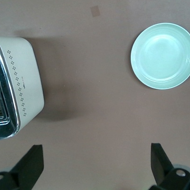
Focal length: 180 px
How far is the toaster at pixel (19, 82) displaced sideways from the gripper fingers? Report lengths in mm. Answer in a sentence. The lateral move that lines the hand up with the toaster at pixel (19, 82) is 214 millimeters to the left.
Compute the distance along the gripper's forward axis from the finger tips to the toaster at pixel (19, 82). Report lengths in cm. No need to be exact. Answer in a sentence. The forward offset of the toaster at pixel (19, 82) from the gripper's fingertips along the gripper's axis is 29 centimeters.
